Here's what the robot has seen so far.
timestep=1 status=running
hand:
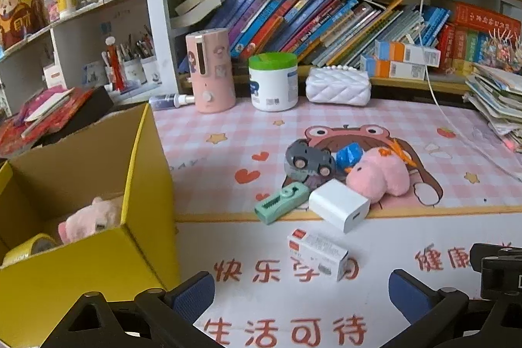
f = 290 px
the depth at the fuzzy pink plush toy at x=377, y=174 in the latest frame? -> 12.3 inches
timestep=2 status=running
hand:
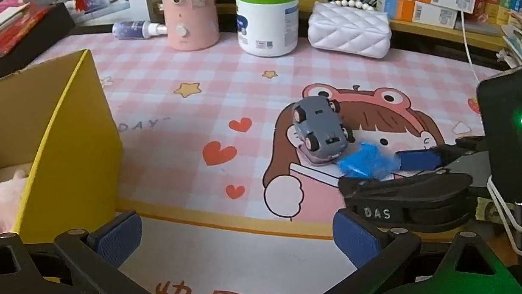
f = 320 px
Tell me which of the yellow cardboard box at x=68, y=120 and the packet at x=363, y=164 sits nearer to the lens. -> the yellow cardboard box
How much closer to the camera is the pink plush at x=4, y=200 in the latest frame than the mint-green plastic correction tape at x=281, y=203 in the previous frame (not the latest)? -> 5.3 inches
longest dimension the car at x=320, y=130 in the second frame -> 2.5 inches
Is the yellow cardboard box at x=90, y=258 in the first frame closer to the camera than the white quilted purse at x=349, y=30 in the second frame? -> yes
